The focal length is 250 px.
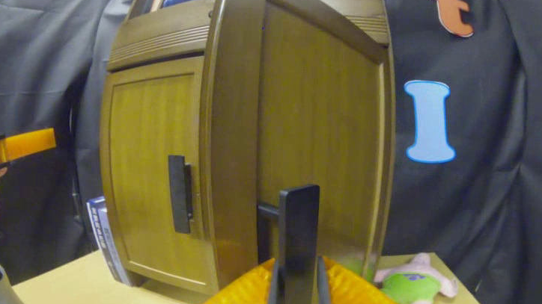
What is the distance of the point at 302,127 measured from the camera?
0.684 feet

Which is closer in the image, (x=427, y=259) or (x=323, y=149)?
(x=323, y=149)

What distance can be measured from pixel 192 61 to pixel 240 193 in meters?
0.321

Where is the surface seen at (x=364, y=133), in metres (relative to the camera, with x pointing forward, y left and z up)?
(0.293, -0.121, 0.028)

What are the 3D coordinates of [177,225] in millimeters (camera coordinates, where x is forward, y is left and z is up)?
(365, 160, -136)

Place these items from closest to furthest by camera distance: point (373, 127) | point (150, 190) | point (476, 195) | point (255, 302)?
point (255, 302)
point (373, 127)
point (150, 190)
point (476, 195)

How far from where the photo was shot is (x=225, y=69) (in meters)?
0.148

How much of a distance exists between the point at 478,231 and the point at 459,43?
840 mm

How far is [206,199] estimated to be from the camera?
146mm

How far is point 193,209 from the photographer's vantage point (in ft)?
1.278

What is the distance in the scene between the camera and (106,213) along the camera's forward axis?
44.3 centimetres

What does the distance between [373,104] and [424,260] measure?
53.1 centimetres

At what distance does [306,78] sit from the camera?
0.209m

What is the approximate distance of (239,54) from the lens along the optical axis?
0.497ft

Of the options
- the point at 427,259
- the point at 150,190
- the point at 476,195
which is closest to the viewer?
the point at 150,190

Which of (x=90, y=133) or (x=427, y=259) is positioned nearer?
(x=427, y=259)

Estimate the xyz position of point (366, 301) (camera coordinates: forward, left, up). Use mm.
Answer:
(84, -42, -79)

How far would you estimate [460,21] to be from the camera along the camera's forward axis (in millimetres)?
606

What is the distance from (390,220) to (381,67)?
597 mm

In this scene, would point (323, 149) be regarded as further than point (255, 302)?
Yes

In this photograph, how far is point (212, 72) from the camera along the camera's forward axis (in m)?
0.144

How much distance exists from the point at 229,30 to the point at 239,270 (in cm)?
18.9

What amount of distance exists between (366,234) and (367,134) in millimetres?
175
